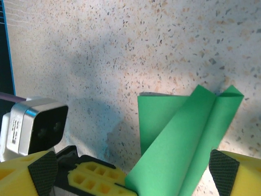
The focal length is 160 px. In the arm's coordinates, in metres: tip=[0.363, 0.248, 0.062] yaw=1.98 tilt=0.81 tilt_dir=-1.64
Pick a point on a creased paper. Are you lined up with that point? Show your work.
Creased paper: at (183, 135)
Spot straight below the gripper: (161, 143)
Error right in the picture ≈ 0.013 m
Error up in the picture ≈ 0.007 m
Picture right, in the arm's axes = (cos(yaw), sin(yaw)) = (cos(1.98), sin(1.98)) = (-0.398, 0.917)
Picture up, in the arm's axes = (-sin(yaw), cos(yaw)) = (-0.917, -0.398)
Move = error right * picture right + error up * picture up = 0.013 * (-0.398, 0.917) + 0.007 * (-0.917, -0.398) = (-0.012, 0.009) m
New position = tip + move = (0.363, 0.248) + (-0.012, 0.009) = (0.351, 0.257) m
Length of the move = sqrt((-0.012)^2 + 0.009^2) = 0.015 m
Lined up (within 0.02 m)? 0.015 < 0.02, so yes
